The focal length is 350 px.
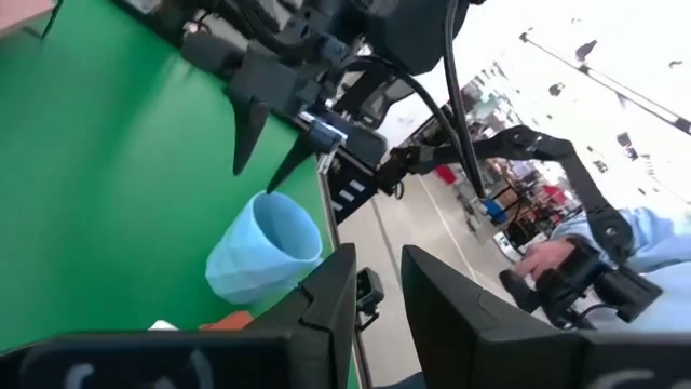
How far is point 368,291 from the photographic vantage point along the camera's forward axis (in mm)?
491

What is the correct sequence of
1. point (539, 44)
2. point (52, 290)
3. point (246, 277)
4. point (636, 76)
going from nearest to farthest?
1. point (52, 290)
2. point (246, 277)
3. point (636, 76)
4. point (539, 44)

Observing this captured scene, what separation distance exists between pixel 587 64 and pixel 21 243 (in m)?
4.288

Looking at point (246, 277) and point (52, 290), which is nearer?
point (52, 290)

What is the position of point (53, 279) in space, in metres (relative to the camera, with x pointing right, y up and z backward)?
(-0.217, -0.060, -0.254)

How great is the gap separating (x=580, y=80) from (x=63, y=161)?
425.0 cm

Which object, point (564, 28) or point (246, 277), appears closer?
point (246, 277)

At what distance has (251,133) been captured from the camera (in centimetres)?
29.2

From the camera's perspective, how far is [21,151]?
0.300 metres

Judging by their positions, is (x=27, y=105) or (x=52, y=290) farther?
(x=27, y=105)

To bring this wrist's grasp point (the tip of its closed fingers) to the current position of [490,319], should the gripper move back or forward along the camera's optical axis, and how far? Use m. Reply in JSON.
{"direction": "back", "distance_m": 0.048}

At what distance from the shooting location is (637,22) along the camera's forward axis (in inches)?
118.28

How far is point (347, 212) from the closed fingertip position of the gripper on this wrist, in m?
0.800

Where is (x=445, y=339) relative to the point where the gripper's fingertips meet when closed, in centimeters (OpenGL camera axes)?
(0.9, -0.9, 4.1)

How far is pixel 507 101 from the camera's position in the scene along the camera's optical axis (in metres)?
3.890

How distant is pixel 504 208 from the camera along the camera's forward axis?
4406 mm

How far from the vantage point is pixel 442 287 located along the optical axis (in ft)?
0.245

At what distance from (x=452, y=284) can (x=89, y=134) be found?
0.419 metres

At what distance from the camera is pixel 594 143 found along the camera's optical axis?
3.442 meters

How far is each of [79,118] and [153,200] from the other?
0.388 feet

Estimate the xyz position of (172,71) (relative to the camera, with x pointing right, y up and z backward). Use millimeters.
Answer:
(-286, 204, -562)

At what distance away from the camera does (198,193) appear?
425mm

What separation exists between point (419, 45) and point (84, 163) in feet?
1.075

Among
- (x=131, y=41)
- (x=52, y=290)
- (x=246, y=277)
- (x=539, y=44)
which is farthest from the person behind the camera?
(x=539, y=44)

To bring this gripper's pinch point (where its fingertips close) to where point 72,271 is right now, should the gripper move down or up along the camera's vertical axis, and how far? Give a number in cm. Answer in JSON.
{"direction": "down", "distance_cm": 3.8}

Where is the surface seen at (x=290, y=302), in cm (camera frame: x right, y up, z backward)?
(-1.1, -2.1, -6.9)

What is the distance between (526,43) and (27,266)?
445.9 cm
